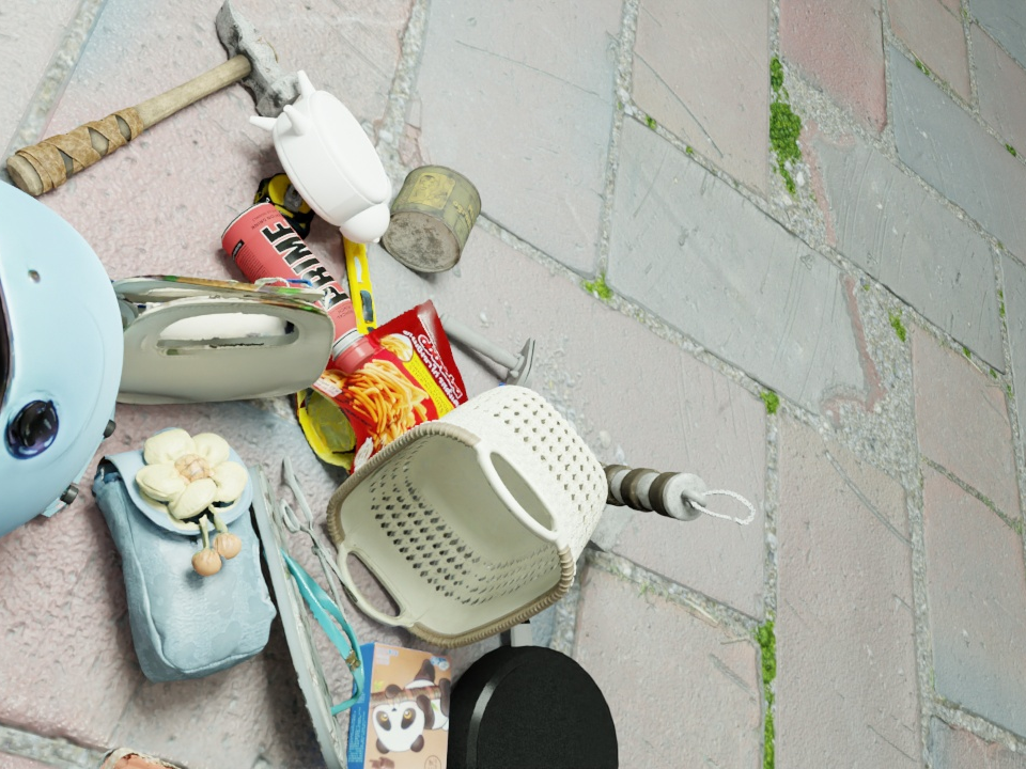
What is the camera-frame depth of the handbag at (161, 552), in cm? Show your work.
Edge pixels: (140, 450), (185, 680)
Physical span across the view ≈ 18.4 cm
Apparent span = √((185 − 140)² + (680 − 450)²) = 234 px
Focal length ≈ 980 px
Depth = focal length × physical span ÷ apparent span = 980 × 18.4 ÷ 234 = 77.1 cm
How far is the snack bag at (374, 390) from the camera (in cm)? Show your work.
Edge pixels: (304, 436), (450, 345)
Physical span across the view ≈ 17.1 cm
Apparent span = √((450 − 304)² + (436 − 345)²) = 172 px
Depth = focal length × physical span ÷ apparent span = 980 × 17.1 ÷ 172 = 97.4 cm
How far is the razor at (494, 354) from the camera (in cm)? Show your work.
Edge pixels: (442, 325), (535, 347)
Physical span across the view ≈ 10.3 cm
Apparent span = √((535 − 442)² + (347 − 325)²) = 96 px
Depth = focal length × physical span ÷ apparent span = 980 × 10.3 ÷ 96 = 105.1 cm
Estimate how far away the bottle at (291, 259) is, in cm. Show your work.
Edge pixels: (238, 215), (363, 364)
Physical span across the view ≈ 18.2 cm
Apparent span = √((363 − 238)² + (364 − 215)²) = 194 px
Depth = focal length × physical span ÷ apparent span = 980 × 18.2 ÷ 194 = 91.9 cm
